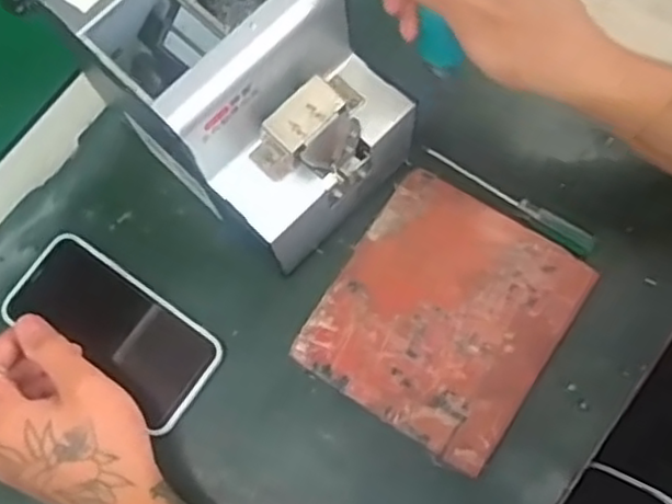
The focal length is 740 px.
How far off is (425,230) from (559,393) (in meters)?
0.131

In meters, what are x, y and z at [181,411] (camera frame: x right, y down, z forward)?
(-0.100, 0.103, 0.475)

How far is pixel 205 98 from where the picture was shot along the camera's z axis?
0.386 meters

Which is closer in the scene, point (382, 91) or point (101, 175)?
point (382, 91)

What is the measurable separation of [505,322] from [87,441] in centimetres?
25.1

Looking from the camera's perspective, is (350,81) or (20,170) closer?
(350,81)

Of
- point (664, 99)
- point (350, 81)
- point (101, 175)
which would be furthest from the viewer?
point (101, 175)

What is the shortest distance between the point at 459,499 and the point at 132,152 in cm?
32.1

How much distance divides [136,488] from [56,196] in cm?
21.9

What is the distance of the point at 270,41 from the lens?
0.391 metres

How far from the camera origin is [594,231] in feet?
1.628

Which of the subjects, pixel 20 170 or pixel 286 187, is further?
pixel 20 170

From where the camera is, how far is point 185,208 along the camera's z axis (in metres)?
0.511

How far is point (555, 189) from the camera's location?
51.4cm

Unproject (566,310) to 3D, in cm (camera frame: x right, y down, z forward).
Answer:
(13.5, 3.4, 44.2)

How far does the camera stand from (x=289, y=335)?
48.5 centimetres

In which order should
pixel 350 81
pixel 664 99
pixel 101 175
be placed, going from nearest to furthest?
pixel 664 99 → pixel 350 81 → pixel 101 175

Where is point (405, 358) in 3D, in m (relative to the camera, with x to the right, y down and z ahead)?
(0.041, 0.063, 0.440)

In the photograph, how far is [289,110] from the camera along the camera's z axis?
0.419 meters

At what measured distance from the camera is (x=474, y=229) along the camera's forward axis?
0.458 m

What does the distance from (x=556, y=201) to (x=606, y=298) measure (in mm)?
73

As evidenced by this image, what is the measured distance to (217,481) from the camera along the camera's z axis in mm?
468

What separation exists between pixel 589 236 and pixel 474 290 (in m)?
0.102
